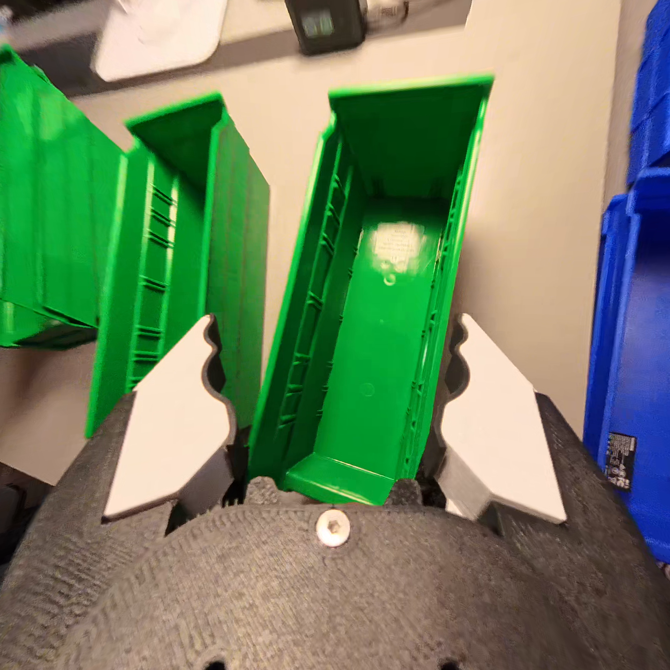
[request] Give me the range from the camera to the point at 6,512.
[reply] Roughly 503 mm from the viewpoint.
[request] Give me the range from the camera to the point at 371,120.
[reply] Roughly 196 mm from the viewpoint.
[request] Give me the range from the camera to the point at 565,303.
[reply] Roughly 226 mm from the viewpoint.
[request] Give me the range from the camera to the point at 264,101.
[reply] Roughly 345 mm from the viewpoint.
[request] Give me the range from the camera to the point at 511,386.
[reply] Roughly 88 mm from the viewpoint.
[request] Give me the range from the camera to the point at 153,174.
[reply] Roughly 271 mm from the viewpoint.
